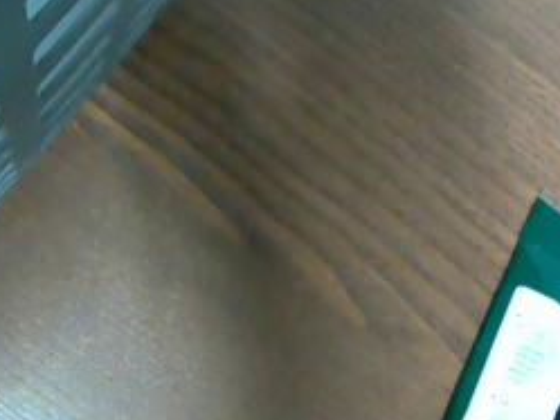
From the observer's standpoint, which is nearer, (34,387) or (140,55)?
(34,387)

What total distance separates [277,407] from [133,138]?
0.120 m

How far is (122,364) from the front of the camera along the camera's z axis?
0.275 meters

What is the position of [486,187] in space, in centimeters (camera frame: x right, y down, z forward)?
(8.8, -1.0, 32.2)

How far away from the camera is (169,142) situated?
0.291 m

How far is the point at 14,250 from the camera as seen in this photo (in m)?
0.271

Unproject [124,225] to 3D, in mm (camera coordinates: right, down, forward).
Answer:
(-61, 6, 282)

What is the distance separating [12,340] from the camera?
0.875 feet

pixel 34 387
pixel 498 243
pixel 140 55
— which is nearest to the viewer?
pixel 34 387

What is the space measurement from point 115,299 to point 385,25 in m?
0.165

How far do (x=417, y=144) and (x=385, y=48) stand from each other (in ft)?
0.146

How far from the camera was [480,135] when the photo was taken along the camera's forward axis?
32.4cm

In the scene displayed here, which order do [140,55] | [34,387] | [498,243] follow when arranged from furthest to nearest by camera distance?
[498,243] → [140,55] → [34,387]

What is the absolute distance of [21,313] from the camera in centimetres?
26.9

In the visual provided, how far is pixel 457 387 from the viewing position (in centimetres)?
30.5

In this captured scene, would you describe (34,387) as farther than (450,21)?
No

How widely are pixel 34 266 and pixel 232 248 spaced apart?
77mm

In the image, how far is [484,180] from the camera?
12.67 inches

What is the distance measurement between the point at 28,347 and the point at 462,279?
0.177 m

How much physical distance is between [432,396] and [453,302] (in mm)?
39

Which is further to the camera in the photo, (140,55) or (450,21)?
(450,21)

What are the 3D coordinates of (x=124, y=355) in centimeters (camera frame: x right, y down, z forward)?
(-5.9, 5.5, 27.6)

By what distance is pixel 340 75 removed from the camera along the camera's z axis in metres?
0.313
